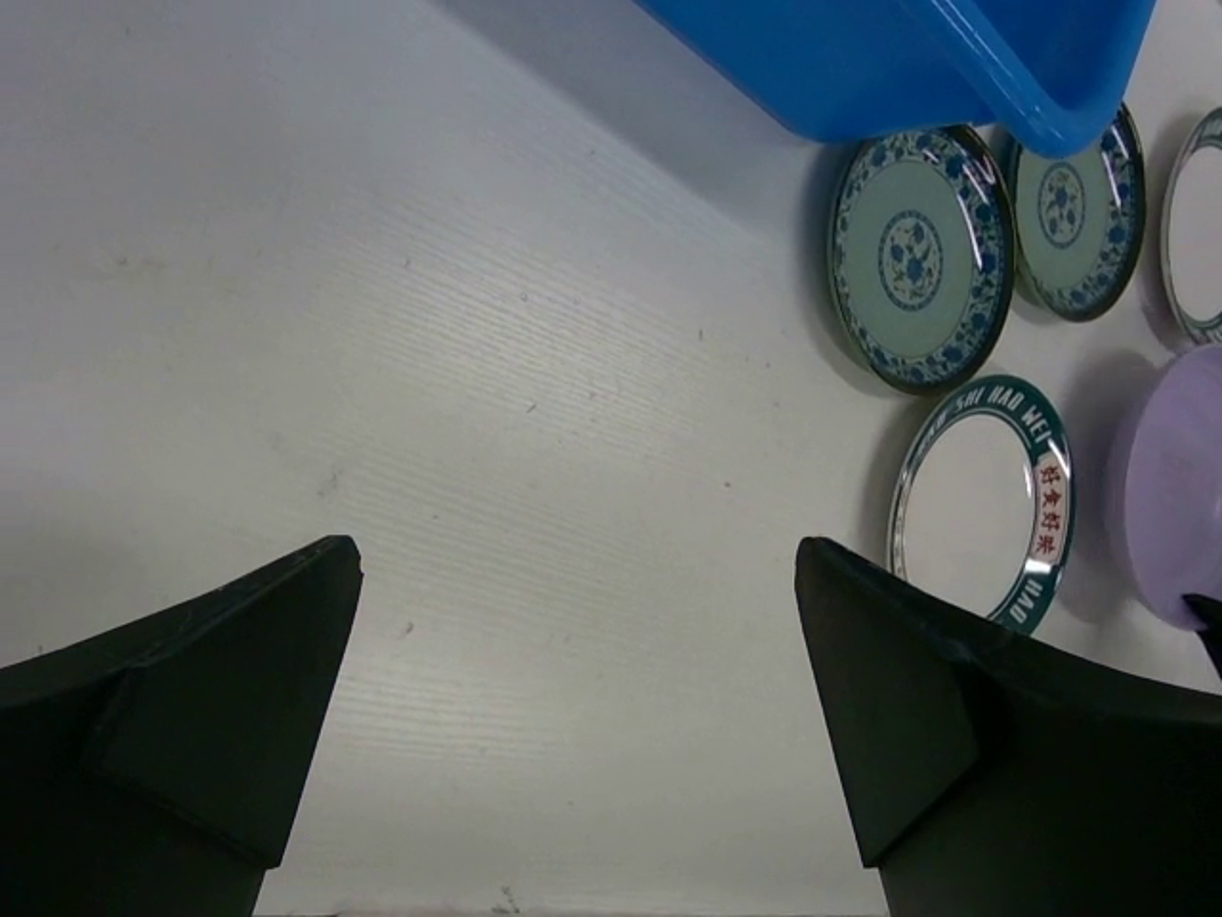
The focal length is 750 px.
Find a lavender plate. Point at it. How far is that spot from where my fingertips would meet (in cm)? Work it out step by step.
Where the fingertips would meet: at (587, 551), depth: about 14.9 cm
Lavender plate: at (1165, 463), depth: about 53.3 cm
Ahead = object depth - fingertip depth = 53.3 - 14.9 = 38.4 cm
Right of the fingertips: about 40.2 cm
Down from the fingertips: about -2.1 cm
Straight-line distance = sqrt(ahead^2 + right^2 + down^2) = sqrt(38.4^2 + 40.2^2 + (-2.1)^2) = 55.6 cm
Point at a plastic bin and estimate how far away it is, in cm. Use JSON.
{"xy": [842, 67], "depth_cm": 28.1}
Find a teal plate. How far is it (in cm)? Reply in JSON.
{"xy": [1079, 205], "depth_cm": 48.3}
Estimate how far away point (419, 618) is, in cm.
28.7
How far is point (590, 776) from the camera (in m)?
0.33
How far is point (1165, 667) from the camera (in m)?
0.61
